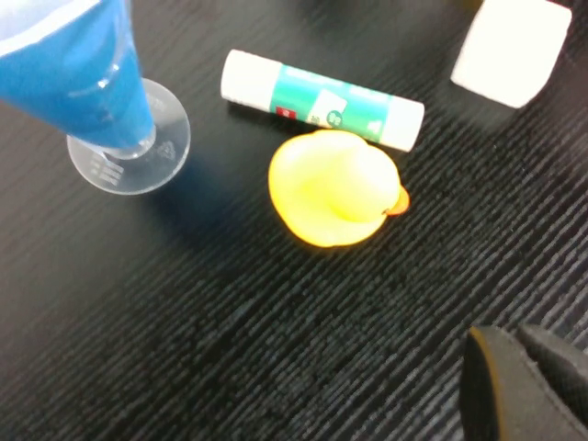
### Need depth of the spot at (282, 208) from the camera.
Approx. 22.3 cm.

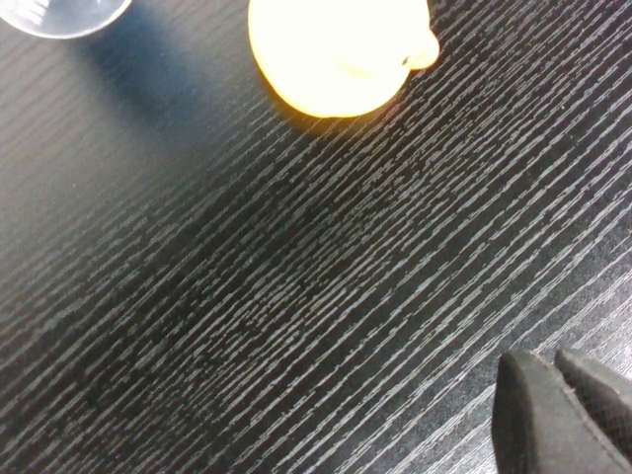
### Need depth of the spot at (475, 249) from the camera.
Approx. 19.1 cm.

